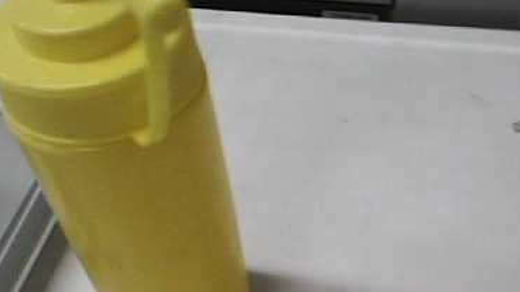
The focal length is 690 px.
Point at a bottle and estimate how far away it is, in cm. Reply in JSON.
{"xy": [88, 45], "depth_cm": 18.5}
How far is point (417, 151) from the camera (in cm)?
39.0
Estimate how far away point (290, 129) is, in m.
0.41
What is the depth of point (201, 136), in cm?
21.6
